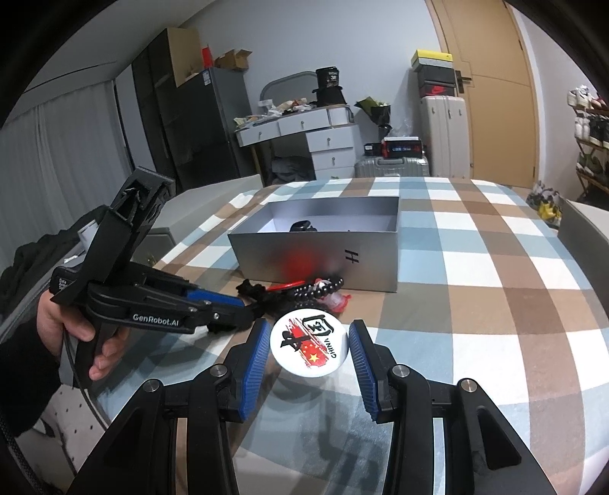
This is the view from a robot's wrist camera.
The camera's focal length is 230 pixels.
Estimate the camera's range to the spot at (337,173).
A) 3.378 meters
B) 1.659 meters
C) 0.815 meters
B

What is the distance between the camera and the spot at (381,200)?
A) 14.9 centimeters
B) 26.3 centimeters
B

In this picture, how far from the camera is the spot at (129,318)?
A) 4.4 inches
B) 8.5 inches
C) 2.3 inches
A

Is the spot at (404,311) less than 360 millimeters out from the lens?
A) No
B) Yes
B

